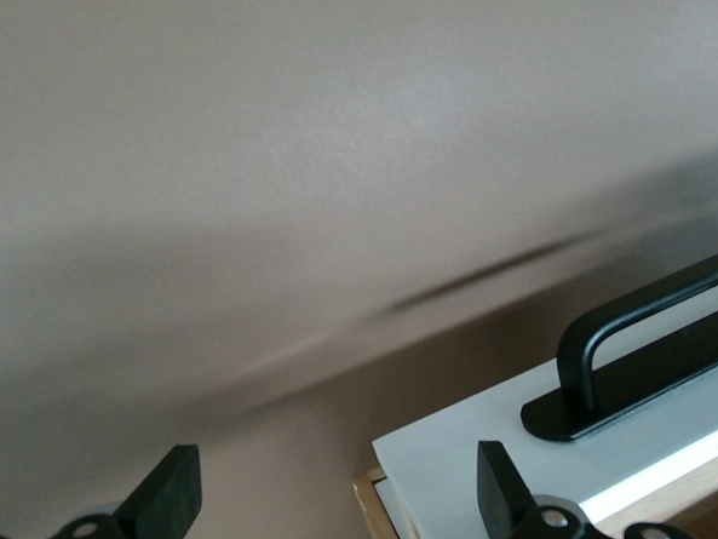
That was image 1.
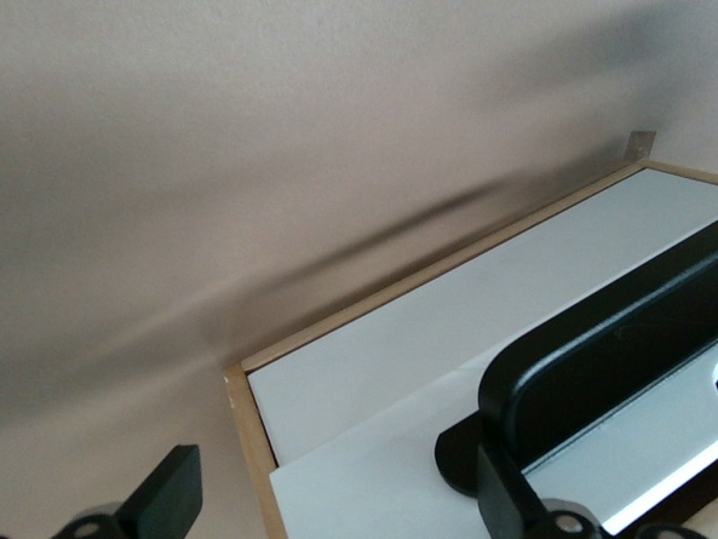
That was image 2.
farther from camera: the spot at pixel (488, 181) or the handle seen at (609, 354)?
The spot at pixel (488, 181)
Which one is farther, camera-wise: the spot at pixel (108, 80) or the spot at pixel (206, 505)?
The spot at pixel (206, 505)
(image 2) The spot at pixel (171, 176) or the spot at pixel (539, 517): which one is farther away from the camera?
The spot at pixel (171, 176)
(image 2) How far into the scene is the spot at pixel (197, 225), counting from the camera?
9.6 inches
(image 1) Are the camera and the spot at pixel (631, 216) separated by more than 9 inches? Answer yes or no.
Yes
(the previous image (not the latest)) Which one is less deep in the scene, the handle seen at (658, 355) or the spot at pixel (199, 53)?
The handle seen at (658, 355)
